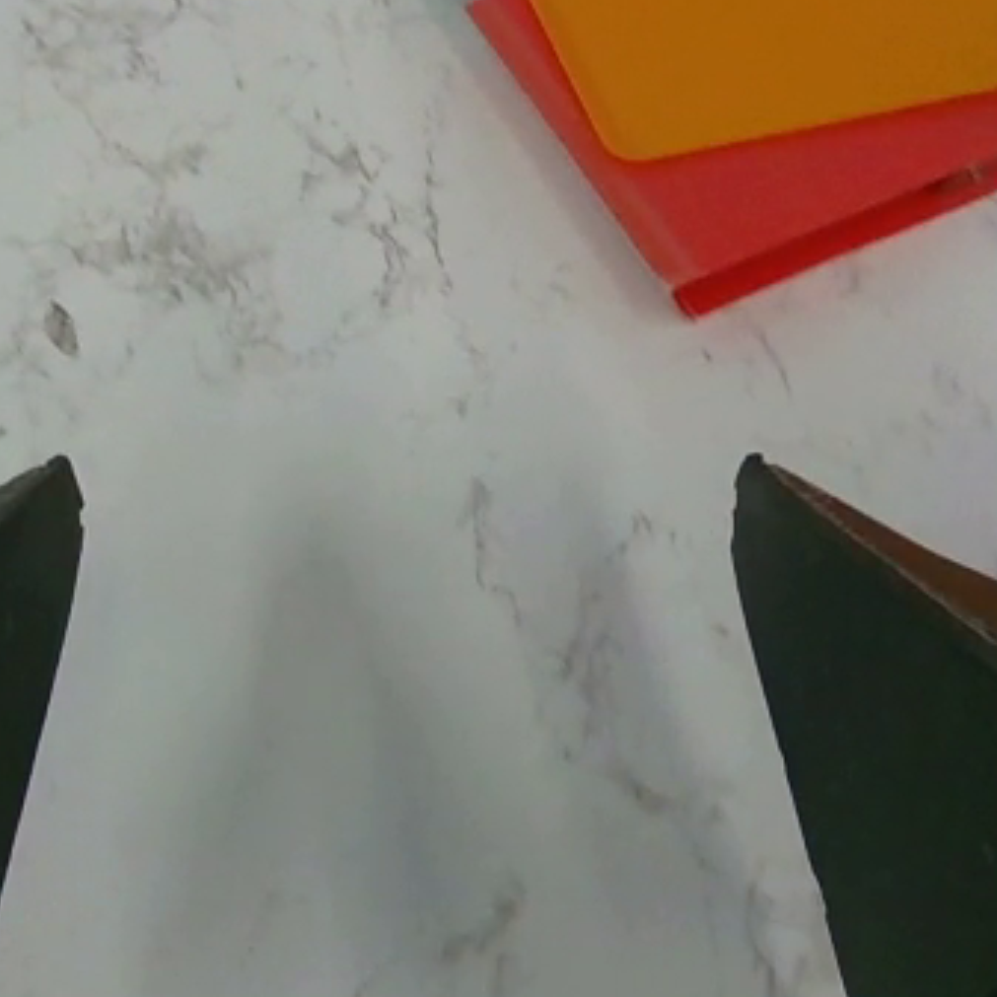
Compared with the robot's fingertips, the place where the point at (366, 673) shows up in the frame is lower.
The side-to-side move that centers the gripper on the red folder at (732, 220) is 7 cm to the right.
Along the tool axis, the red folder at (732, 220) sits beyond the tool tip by 9 cm.
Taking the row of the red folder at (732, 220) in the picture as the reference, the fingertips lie below it.
